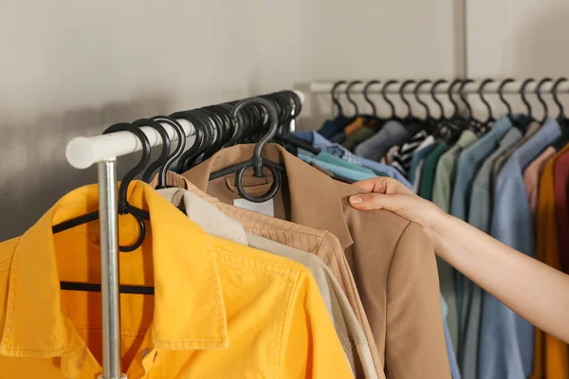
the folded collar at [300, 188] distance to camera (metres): 1.75
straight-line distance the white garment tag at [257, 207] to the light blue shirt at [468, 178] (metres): 0.76
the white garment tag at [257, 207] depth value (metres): 1.83
